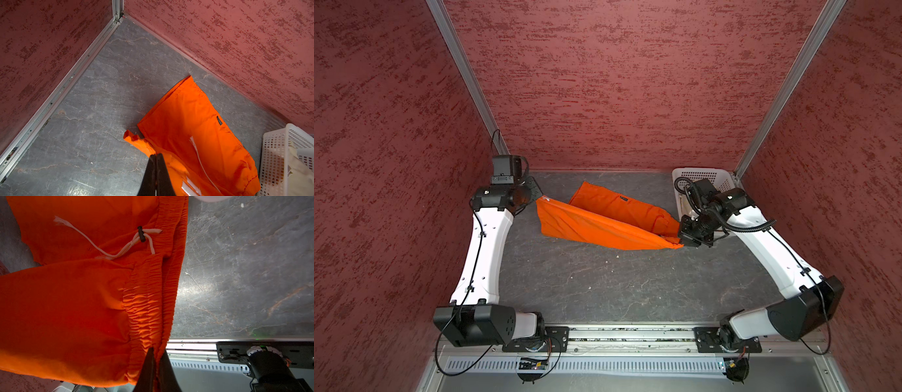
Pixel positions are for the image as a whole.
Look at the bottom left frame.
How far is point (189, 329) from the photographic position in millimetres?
322

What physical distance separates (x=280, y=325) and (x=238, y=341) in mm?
91

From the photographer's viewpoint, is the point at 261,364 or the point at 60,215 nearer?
the point at 261,364

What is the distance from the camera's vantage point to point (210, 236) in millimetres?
213

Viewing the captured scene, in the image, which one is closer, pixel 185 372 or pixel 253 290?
pixel 253 290

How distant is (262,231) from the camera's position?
0.618ft

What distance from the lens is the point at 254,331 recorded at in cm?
26.8

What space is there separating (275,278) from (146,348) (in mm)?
274

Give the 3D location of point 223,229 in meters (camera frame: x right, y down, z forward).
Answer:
(0.126, -0.105, 0.202)

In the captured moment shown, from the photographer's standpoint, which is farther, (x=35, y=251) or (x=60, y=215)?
(x=35, y=251)

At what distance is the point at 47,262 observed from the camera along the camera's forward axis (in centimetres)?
35.4

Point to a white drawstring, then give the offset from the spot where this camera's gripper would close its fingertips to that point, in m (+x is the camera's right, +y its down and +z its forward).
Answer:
[95,245], offset (-0.142, -0.153, 0.170)

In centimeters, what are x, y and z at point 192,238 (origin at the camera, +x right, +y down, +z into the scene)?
(7.5, -9.9, 22.3)

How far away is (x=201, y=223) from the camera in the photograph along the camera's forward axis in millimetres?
208

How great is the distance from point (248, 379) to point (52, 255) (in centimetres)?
56.6

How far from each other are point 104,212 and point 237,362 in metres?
0.449

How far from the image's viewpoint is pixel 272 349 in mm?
265

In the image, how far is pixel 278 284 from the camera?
0.213 meters
